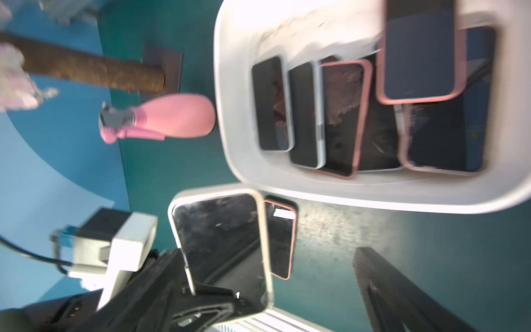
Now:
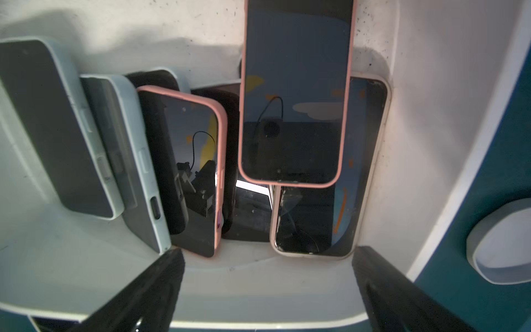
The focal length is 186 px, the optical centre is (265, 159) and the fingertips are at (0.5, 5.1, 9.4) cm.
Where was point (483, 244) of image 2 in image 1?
out of view
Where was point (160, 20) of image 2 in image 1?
[326, 36]
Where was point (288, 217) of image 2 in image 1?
[419, 136]
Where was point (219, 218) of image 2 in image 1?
[360, 138]
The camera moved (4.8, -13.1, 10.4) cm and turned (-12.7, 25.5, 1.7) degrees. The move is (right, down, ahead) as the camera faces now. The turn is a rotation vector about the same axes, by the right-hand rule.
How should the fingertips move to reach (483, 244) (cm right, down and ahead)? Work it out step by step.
Match in image 1: out of view, so can't triangulate
Depth by eye ≈ 20.5 cm
Right of the camera ≈ 24.1 cm
Down from the camera ≈ 8.9 cm
From the fingertips = (right, down, depth) − fingertips = (24.1, 8.9, 20.5) − (0.5, 5.1, 9.4) = (23.6, 3.8, 11.1) cm
Would closing now pinch that exact spot? no
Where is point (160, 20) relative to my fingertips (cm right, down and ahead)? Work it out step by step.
Match in image 1: (326, 36)
Lens distortion: small
Corrected for the turn = (326, 36) rotated by (12.7, -25.5, -1.7) degrees = (239, -28)
Disparity in x = 239 − 160 = 79 px
Pixels from centre = 239 − 265 = -26 px
Depth = (focal length × move right − pixels from centre × move ahead) ÷ disparity = (186 × 4.8 − (-26) × 10.4) ÷ 79 = (892.8 − (-270.4)) ÷ 79 = 1163.2 ÷ 79 = 14.7 cm
Right of the camera ≈ -8.3 cm
Down from the camera ≈ -10.2 cm
From the fingertips = (right, down, depth) − fingertips = (-8.3, -10.2, 14.7) − (0.5, 5.1, 9.4) = (-8.8, -15.3, 5.3) cm
Would closing now pinch that exact spot? no
